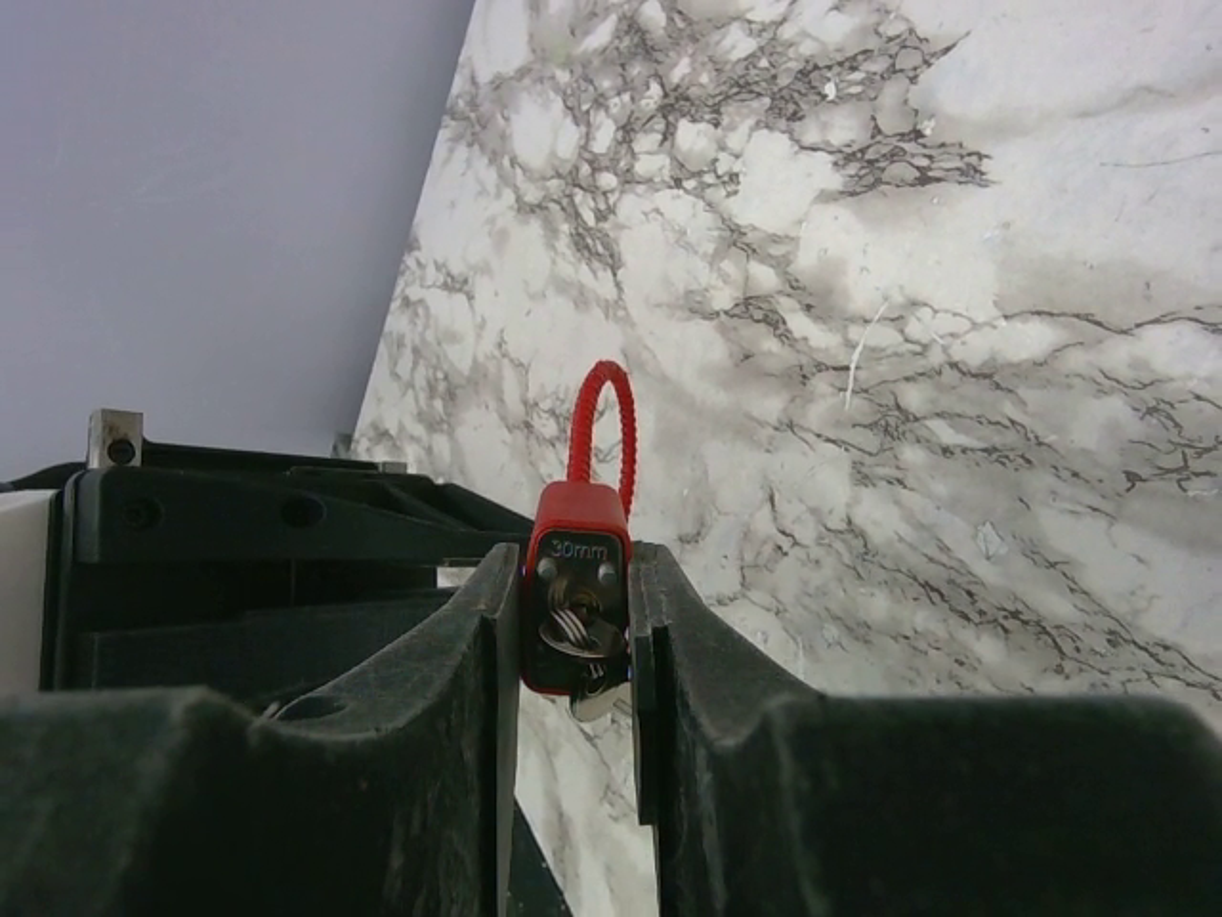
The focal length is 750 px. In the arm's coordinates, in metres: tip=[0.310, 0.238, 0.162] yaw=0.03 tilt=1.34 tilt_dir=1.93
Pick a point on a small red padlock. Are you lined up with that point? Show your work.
Small red padlock: pixel (575, 541)
Going straight down, the gripper lands at: (968, 596)
Gap right in the image ≈ 0.012 m (measured parallel to the ground, though from here the point appears left of the landing spot)
Gap up in the image ≈ 0.000 m
Image right, in the arm's axes = (cos(yaw), sin(yaw)) = (cos(0.03), sin(0.03)) = (1.000, 0.030)
Image up, in the arm's axes = (-sin(yaw), cos(yaw)) = (-0.030, 1.000)
Move = gap right · image right + gap up · image up = 0.012 · (1.000, 0.030) + 0.000 · (-0.030, 1.000) = (0.012, 0.000) m
Target = tip + move = (0.310, 0.238) + (0.012, 0.000) = (0.322, 0.238) m
Distance to move = √(0.012² + 0.000²) = 0.012 m
Lined up (within 0.02 m)? 0.012 < 0.02, so yes
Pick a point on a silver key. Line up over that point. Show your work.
Silver key: pixel (590, 631)
Going straight down, the gripper lands at: (968, 596)
Gap right in the image ≈ 0.011 m (measured parallel to the ground, though from here the point appears left of the landing spot)
Gap up in the image ≈ -0.016 m
Image right, in the arm's axes = (cos(yaw), sin(yaw)) = (cos(0.03), sin(0.03)) = (1.000, 0.030)
Image up, in the arm's axes = (-sin(yaw), cos(yaw)) = (-0.030, 1.000)
Move = gap right · image right + gap up · image up = 0.011 · (1.000, 0.030) + (-0.016) · (-0.030, 1.000) = (0.011, -0.016) m
Target = tip + move = (0.310, 0.238) + (0.011, -0.016) = (0.321, 0.222) m
Distance to move = √(0.011² + (-0.016)²) = 0.019 m
Lined up before moving (within 0.02 m)? 0.019 < 0.02, so yes
